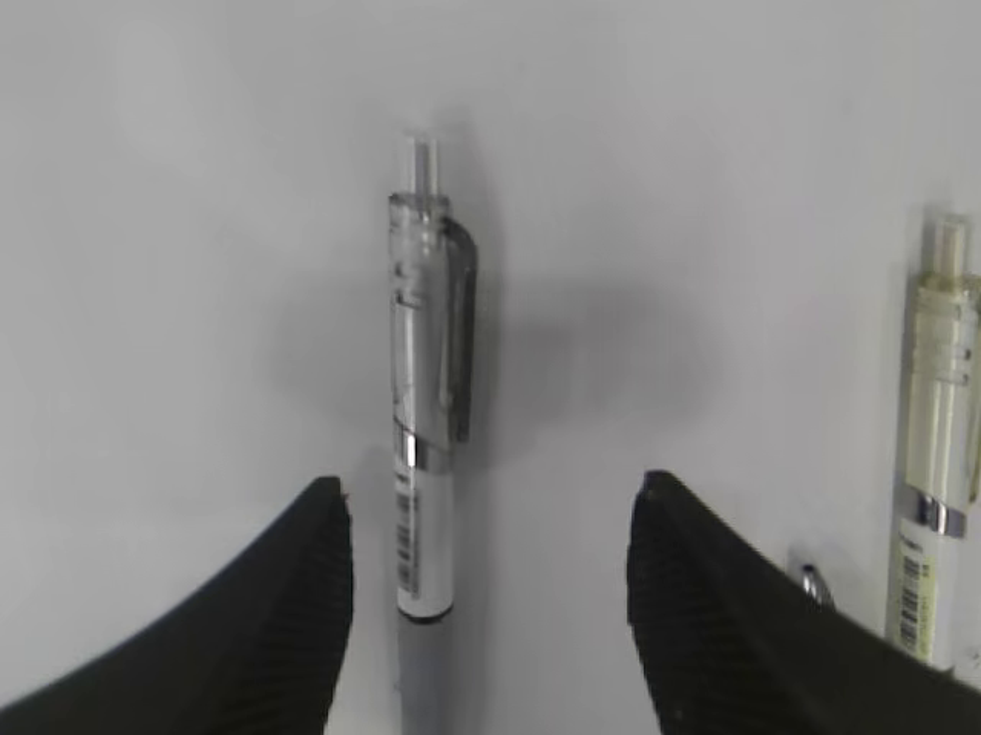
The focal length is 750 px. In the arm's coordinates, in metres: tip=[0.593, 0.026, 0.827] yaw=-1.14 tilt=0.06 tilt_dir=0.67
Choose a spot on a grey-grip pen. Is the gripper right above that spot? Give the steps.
Grey-grip pen: at (423, 444)
Going straight down, the gripper lands at: (485, 406)
Offset right in the picture ≈ -0.012 m
Offset up in the picture ≈ -0.003 m
Picture right, in the arm's axes = (cos(yaw), sin(yaw)) = (cos(-1.14), sin(-1.14)) = (0.418, -0.909)
Picture up, in the arm's axes = (-sin(yaw), cos(yaw)) = (0.909, 0.418)
Move = offset right · picture right + offset up · picture up = -0.012 · (0.418, -0.909) + (-0.003) · (0.909, 0.418) = (-0.008, 0.010) m
Goal = tip + move = (0.593, 0.026) + (-0.008, 0.010) = (0.585, 0.036) m
Distance to move = √((-0.008)² + 0.010²) = 0.013 m
Lined up (within 0.02 m)? 0.013 < 0.02, so yes
